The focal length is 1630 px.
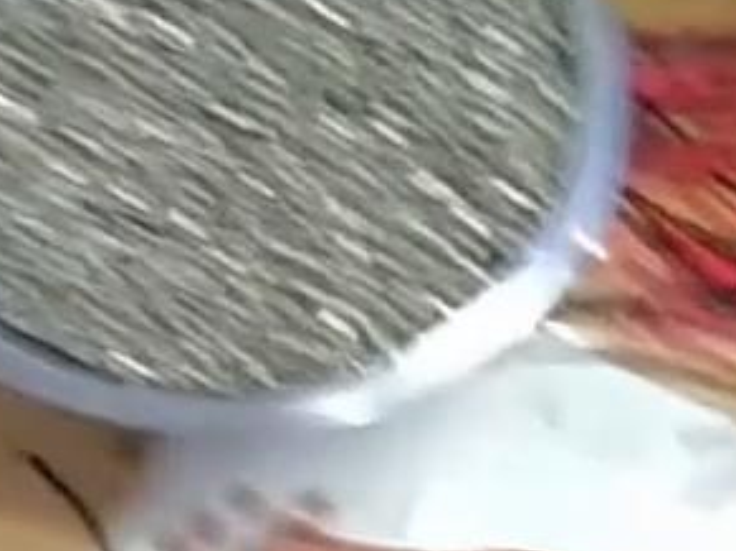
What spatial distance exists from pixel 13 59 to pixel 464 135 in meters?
0.09

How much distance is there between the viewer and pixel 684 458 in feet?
1.07

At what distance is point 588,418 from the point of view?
0.33 meters

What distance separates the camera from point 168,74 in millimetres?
311

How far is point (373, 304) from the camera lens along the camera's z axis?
11.70 inches

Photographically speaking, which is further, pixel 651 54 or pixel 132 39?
pixel 651 54

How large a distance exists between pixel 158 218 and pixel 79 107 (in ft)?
0.09

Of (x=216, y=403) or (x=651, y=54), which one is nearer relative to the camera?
(x=216, y=403)

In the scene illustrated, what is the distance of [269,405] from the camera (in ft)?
0.96

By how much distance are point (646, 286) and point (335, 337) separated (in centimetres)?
7.5

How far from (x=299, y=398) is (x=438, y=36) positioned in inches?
2.95

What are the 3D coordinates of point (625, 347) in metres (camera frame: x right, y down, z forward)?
(0.052, 0.015, 0.333)

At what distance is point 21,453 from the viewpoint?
0.32 metres

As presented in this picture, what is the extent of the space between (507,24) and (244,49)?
0.05 meters

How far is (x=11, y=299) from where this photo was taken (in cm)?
29.7

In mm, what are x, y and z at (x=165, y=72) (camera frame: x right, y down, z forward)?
(-39, -39, 311)

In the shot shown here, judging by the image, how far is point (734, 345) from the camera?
1.093ft

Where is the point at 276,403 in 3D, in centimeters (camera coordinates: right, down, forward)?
(-1.6, 2.3, 29.4)

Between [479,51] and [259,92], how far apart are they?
4.3cm

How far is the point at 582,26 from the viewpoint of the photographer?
314 millimetres
